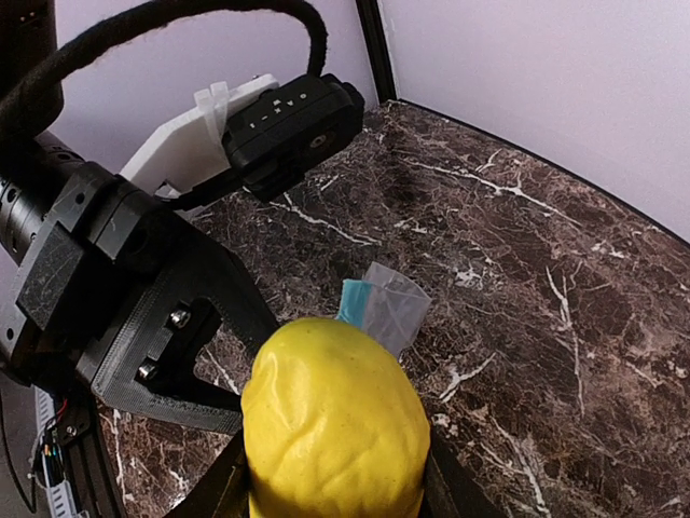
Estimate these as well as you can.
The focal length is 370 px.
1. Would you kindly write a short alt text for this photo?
A wrinkled yellow object in front of a black robotic gripper over a brown marble-patterned surface.
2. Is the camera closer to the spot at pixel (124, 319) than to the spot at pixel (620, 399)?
Yes.
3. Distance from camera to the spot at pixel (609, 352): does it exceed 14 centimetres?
Yes.
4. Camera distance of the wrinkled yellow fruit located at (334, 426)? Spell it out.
Seven centimetres.
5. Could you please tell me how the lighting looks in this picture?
Somewhat dim, with a soft highlight
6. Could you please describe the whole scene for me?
A black robotic arm with a gripper reaches in from the left over a dark brown, marble-patterned surface with pale veins. A wrinkled, rounded yellow object is in the foreground, and a small clear and turquoise item lies on the surface behind it. Pale, plain walls or panels stand in the background.
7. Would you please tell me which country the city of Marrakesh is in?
Marrakesh is in Morocco.
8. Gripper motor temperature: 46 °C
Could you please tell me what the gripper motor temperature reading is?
46 °C
